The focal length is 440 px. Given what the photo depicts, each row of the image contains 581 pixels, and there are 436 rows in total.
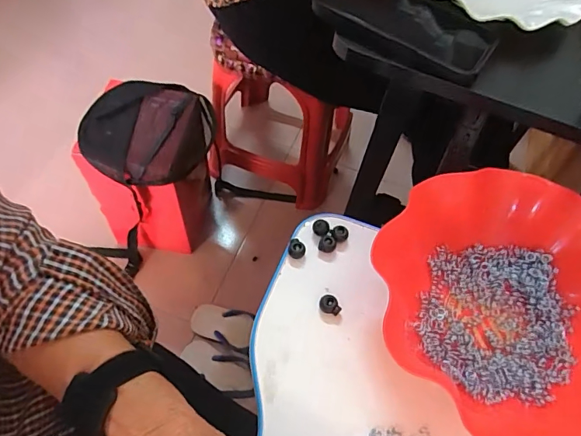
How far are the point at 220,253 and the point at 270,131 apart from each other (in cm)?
45.1

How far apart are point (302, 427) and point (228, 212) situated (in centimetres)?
92.2

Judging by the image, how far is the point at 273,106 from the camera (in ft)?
4.662

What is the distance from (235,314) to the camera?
1015 mm

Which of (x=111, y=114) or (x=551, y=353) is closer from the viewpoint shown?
(x=551, y=353)

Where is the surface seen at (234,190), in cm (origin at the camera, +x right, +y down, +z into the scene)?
(-15.6, -7.3, 122.9)

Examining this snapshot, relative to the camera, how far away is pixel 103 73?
2.094m

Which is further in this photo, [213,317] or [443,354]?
[213,317]

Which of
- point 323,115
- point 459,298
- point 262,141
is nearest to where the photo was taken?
point 459,298

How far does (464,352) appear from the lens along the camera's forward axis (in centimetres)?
35.0

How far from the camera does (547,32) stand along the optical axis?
16.47 inches

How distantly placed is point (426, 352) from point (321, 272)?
110 millimetres

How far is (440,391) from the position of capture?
0.340 metres

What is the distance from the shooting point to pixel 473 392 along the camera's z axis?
325 millimetres

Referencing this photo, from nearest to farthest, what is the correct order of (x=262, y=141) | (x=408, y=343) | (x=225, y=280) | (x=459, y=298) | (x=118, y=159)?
1. (x=408, y=343)
2. (x=459, y=298)
3. (x=118, y=159)
4. (x=225, y=280)
5. (x=262, y=141)

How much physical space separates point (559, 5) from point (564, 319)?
0.304 m

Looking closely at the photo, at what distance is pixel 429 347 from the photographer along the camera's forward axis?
0.348m

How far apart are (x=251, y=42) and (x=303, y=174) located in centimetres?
34.5

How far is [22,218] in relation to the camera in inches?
12.86

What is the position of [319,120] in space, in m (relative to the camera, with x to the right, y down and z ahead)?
(0.066, -0.214, 0.990)

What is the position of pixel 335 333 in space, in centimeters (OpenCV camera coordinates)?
(3.8, 9.7, 36.0)

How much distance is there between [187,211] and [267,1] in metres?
0.567
